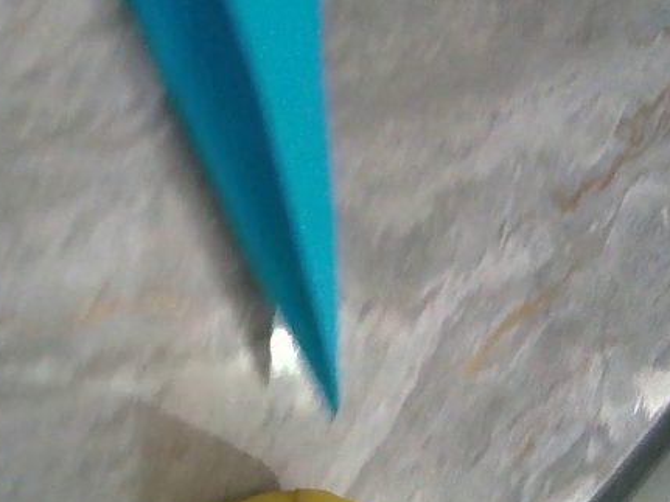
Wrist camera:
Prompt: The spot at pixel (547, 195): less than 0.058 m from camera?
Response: Nope.

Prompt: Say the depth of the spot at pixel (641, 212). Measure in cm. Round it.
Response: Roughly 15 cm.

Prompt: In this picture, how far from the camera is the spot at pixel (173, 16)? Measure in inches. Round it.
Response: Roughly 3 in.

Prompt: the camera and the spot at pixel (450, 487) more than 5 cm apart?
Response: Yep.

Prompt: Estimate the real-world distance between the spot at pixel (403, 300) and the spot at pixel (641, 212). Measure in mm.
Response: Roughly 82 mm.

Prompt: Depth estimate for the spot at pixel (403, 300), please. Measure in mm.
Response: Roughly 102 mm.

